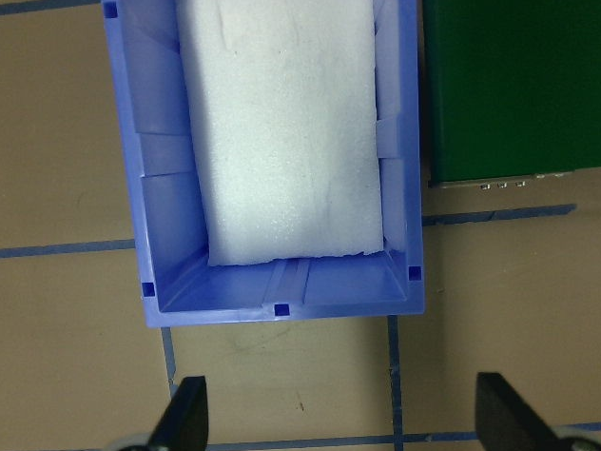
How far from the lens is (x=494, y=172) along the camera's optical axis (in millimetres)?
356

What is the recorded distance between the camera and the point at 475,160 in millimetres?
355

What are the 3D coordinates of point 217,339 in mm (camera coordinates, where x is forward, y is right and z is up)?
(469, -88, -121)

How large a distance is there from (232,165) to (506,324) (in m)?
0.319

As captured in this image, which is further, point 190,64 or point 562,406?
point 562,406

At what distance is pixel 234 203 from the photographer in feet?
1.345

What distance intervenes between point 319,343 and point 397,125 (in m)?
0.255

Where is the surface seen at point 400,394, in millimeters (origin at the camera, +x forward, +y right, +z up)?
(469, 107, -180)

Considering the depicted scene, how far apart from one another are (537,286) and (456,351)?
4.11 inches

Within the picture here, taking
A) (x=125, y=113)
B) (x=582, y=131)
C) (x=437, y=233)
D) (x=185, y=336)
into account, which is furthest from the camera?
(x=185, y=336)

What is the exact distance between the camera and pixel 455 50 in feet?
1.129

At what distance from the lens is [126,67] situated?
29.6cm

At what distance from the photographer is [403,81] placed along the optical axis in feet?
0.945

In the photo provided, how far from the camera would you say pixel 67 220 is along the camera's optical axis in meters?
0.456

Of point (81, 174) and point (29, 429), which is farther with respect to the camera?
point (29, 429)

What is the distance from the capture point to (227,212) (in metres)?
0.411

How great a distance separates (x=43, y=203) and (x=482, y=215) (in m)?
0.445

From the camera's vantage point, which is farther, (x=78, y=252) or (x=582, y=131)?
(x=78, y=252)

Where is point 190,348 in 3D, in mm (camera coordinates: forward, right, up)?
(472, -117, -132)

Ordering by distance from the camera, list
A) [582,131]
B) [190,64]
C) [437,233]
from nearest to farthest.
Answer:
[582,131] → [190,64] → [437,233]

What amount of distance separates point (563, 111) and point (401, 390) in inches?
12.15

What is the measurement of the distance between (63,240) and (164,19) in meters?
0.248

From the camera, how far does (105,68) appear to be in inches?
16.91
